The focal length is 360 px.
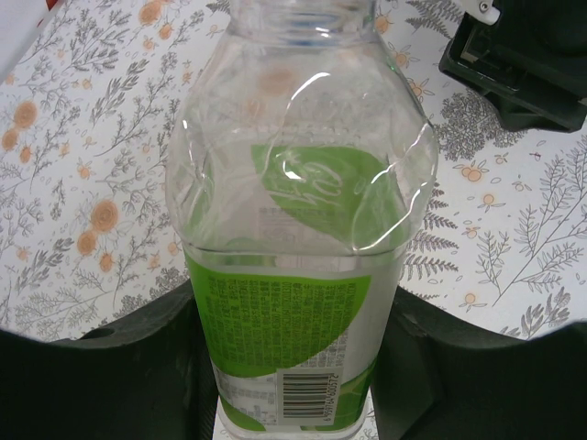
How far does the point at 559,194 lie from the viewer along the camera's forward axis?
0.301 metres

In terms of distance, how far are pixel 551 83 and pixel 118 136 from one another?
43.3cm

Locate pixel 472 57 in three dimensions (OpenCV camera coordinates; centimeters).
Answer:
(11.0, -9.8, 21.4)

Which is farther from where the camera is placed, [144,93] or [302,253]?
[144,93]

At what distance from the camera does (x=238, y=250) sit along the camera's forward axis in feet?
0.244

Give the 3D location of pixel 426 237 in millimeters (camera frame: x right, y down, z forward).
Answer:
(125, 16, 328)

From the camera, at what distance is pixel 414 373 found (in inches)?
2.82

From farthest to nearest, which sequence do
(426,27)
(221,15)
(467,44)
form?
1. (221,15)
2. (426,27)
3. (467,44)

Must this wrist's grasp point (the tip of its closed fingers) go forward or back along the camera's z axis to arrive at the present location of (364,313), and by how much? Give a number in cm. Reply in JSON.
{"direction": "back", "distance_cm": 6.6}

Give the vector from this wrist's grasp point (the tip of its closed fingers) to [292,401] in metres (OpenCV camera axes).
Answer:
(-0.001, 0.032, -0.049)

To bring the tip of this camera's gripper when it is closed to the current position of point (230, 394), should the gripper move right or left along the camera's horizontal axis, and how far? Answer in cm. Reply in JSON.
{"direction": "left", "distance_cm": 1.8}

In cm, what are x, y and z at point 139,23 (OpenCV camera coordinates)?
(-18.8, -24.8, 44.6)

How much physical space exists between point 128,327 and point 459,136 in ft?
1.082

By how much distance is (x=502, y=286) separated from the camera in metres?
0.307

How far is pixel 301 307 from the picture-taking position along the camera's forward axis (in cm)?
7.9

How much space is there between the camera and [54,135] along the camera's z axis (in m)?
0.469

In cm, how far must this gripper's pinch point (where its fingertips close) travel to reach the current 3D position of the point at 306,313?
6.9

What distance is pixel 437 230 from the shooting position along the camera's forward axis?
0.326m

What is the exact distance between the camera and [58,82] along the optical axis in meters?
0.476

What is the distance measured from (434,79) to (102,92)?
394 millimetres

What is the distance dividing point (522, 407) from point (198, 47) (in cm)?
45.8

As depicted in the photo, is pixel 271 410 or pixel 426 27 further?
pixel 426 27

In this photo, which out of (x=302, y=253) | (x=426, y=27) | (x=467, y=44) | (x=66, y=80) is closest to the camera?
(x=302, y=253)

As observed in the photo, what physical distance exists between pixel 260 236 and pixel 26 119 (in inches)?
22.16

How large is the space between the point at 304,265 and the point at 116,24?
0.516 metres

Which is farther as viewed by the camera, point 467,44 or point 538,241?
point 538,241

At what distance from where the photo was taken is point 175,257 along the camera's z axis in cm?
40.0
